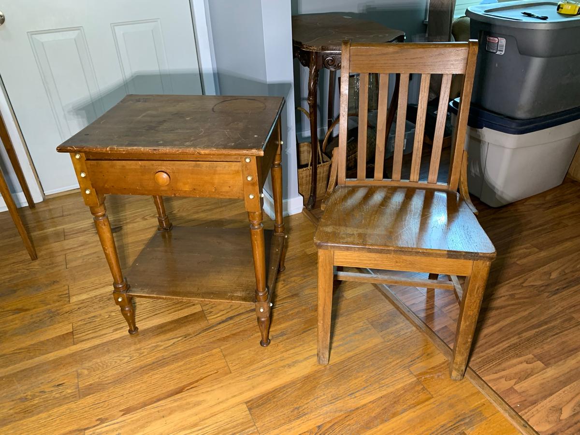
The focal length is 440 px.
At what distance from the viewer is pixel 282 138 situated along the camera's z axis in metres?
2.02

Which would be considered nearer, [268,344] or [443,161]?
[268,344]

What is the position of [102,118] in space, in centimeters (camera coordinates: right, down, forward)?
(-58, -30, 134)

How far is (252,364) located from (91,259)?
3.12 feet

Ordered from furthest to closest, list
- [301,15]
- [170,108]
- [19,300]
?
1. [301,15]
2. [19,300]
3. [170,108]

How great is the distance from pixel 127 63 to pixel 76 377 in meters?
1.60

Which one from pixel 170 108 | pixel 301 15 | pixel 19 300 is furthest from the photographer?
pixel 301 15

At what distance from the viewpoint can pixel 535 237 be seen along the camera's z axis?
6.52 ft

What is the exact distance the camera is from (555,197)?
2.29 m

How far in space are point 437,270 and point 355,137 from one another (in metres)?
1.36

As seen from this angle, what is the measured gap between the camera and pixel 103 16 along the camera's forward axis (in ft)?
7.02

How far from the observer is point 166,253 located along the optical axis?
167 cm

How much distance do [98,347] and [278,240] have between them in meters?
0.74

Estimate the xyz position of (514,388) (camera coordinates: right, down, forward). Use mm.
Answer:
(674, 515, 1315)

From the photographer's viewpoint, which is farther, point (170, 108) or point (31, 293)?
point (31, 293)

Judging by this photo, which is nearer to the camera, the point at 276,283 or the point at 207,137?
the point at 207,137

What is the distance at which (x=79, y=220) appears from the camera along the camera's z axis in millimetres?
2217

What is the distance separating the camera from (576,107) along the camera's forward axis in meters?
2.10

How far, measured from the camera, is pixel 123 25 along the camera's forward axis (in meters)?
2.20

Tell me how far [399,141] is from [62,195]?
1.92 meters

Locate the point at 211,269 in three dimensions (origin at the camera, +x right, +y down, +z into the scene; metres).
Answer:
(-0.28, 0.19, 1.57)

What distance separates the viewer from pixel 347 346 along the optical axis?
1476mm

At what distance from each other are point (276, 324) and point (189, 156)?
727 mm
